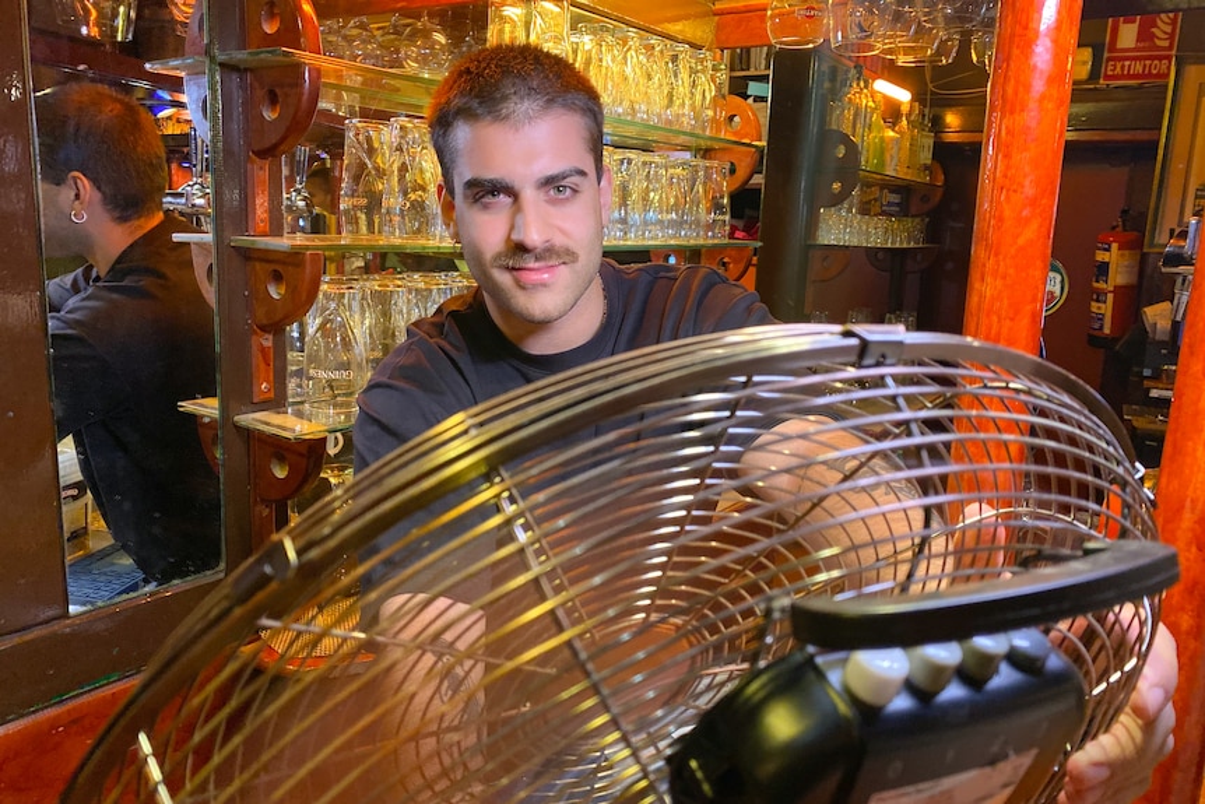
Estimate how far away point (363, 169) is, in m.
1.69
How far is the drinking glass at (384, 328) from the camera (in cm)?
169.8
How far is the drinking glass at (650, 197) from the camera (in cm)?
219.9
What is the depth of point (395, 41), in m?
1.73
